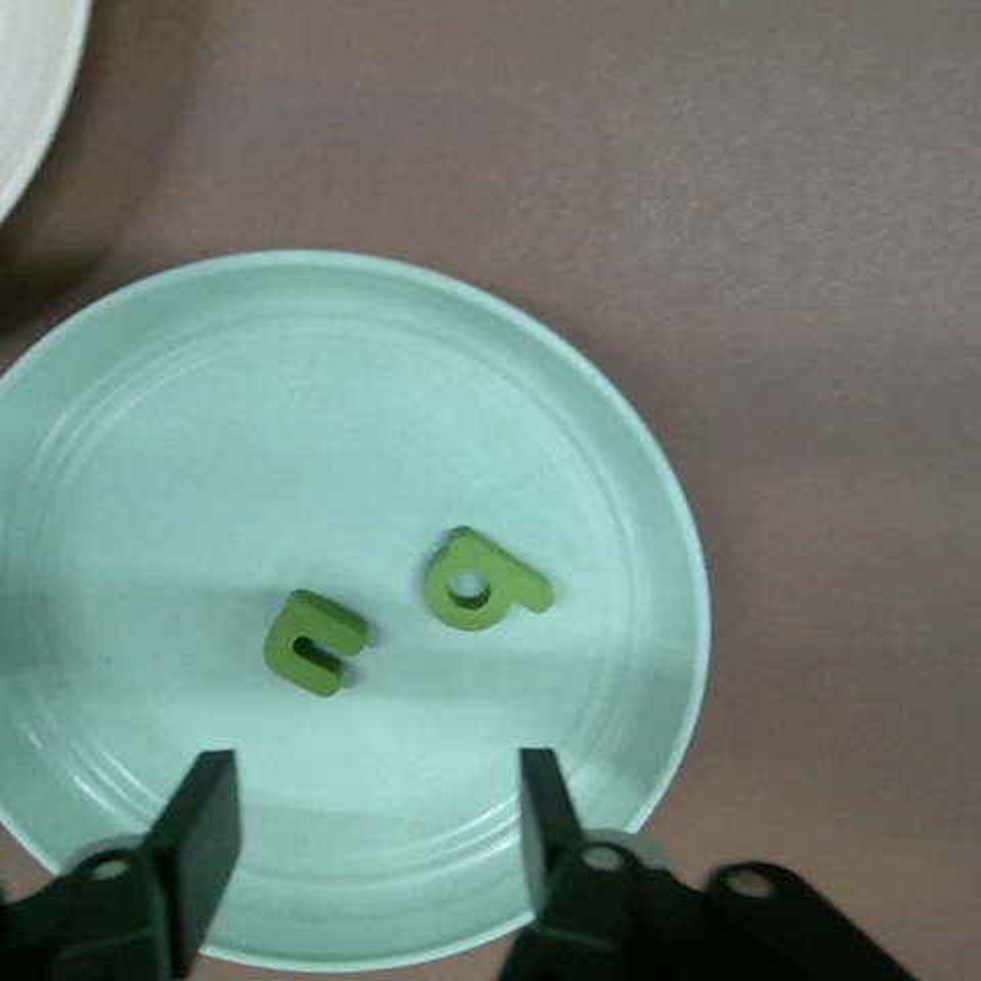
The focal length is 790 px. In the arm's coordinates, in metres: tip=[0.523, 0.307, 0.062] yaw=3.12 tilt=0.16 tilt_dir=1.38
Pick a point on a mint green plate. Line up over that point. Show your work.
Mint green plate: pixel (250, 430)
Spot straight below the gripper: (393, 651)
Error right in the picture ≈ -0.036 m
Error up in the picture ≈ 0.063 m
Picture right, in the arm's axes = (cos(yaw), sin(yaw)) = (cos(3.12), sin(3.12)) = (-1.000, 0.022)
Picture up, in the arm's axes = (-sin(yaw), cos(yaw)) = (-0.022, -1.000)
Move = error right · picture right + error up · picture up = -0.036 · (-1.000, 0.022) + 0.063 · (-0.022, -1.000) = (0.035, -0.064) m
Target = tip + move = (0.523, 0.307) + (0.035, -0.064) = (0.558, 0.243) m
Length of the move = √(0.035² + (-0.064)²) = 0.073 m
Lined up already (within 0.02 m)? 0.073 ≥ 0.02, so no
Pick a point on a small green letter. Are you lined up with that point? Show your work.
Small green letter: pixel (503, 581)
Spot straight below the gripper: (393, 651)
Error right in the picture ≈ 0.029 m
Error up in the picture ≈ 0.024 m
Picture right, in the arm's axes = (cos(yaw), sin(yaw)) = (cos(3.12), sin(3.12)) = (-1.000, 0.022)
Picture up, in the arm's axes = (-sin(yaw), cos(yaw)) = (-0.022, -1.000)
Move = error right · picture right + error up · picture up = 0.029 · (-1.000, 0.022) + 0.024 · (-0.022, -1.000) = (-0.030, -0.023) m
Target = tip + move = (0.523, 0.307) + (-0.030, -0.023) = (0.493, 0.284) m
Length of the move = √((-0.030)² + (-0.023)²) = 0.038 m
Lined up (within 0.02 m)? 0.038 ≥ 0.02, so no
